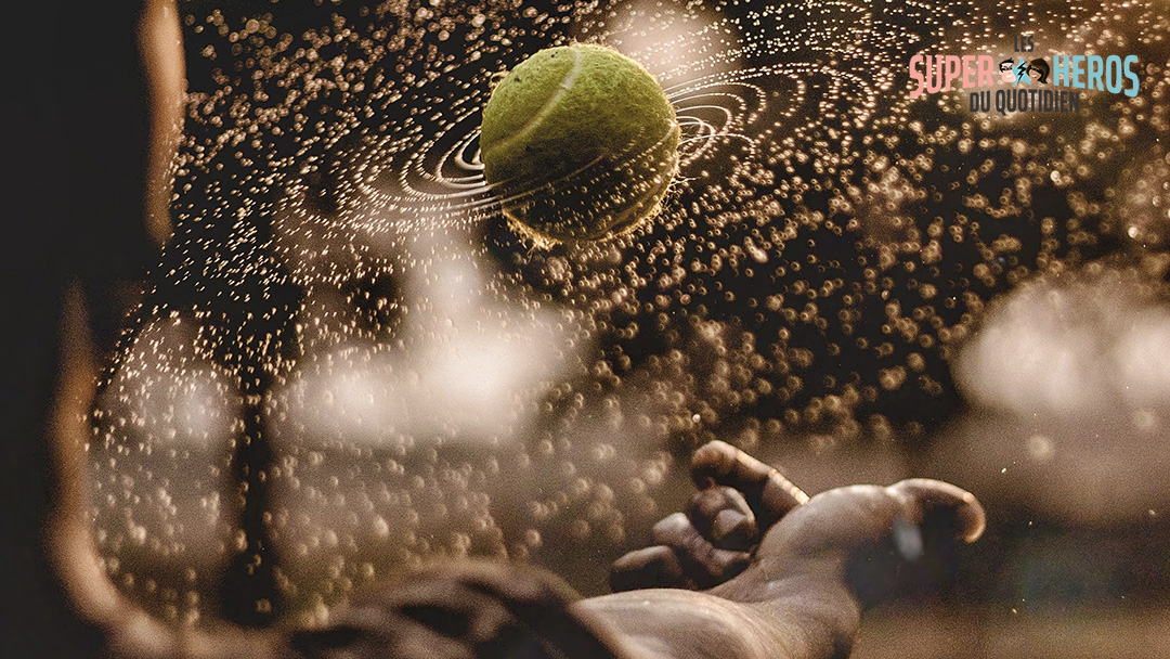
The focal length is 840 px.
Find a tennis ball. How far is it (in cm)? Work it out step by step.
Position in the image: (579, 144)
Opposite edges: (486, 179), (672, 106)
Apparent size = √((672 − 486)² + (179 − 106)²) = 200 px
True size ≈ 6.6 cm
Depth = focal length × true size / apparent size = 840 × 6.6 / 200 = 27.7 cm
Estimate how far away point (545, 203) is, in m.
0.291
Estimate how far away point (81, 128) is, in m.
0.249
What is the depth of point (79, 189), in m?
0.240
